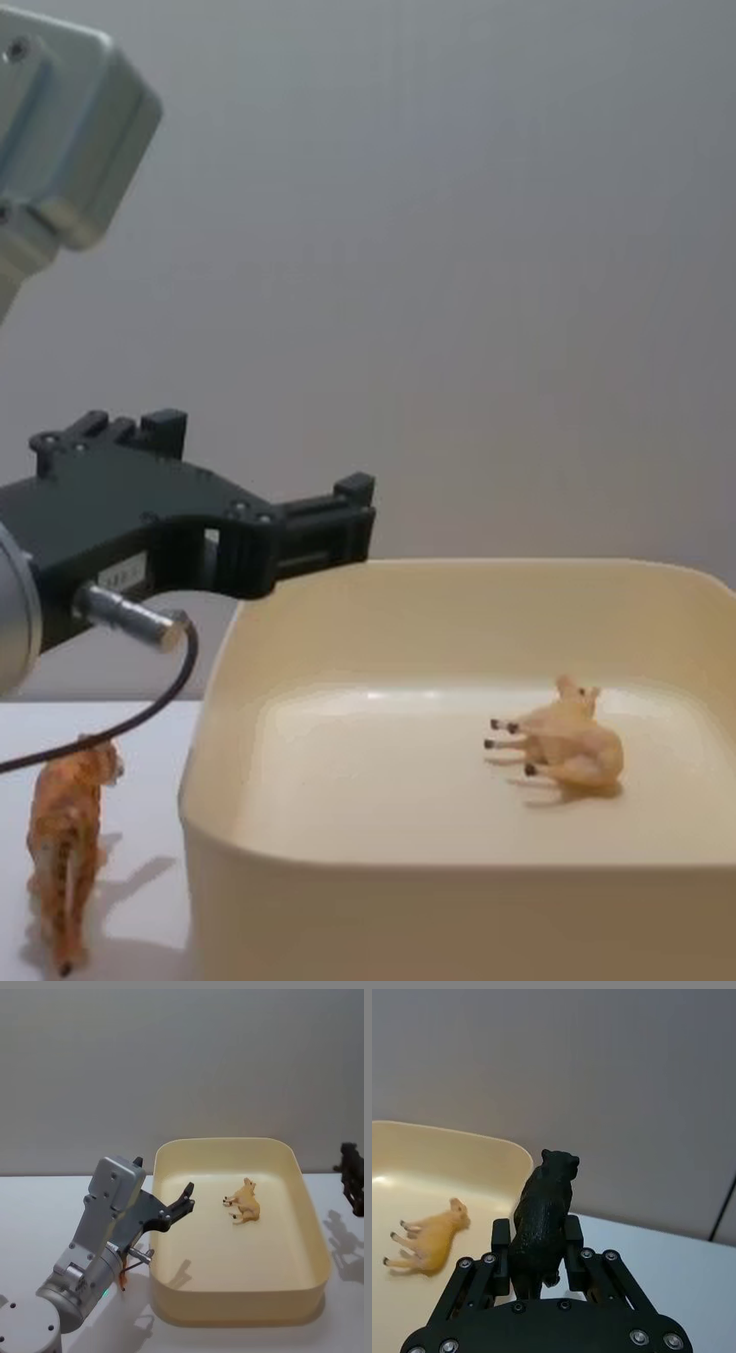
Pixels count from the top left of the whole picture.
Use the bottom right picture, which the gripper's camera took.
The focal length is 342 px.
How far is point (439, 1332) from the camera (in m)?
0.111
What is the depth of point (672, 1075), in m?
0.293
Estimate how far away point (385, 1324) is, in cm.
28.7
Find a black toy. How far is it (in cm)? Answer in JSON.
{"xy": [543, 1213], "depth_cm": 15.6}
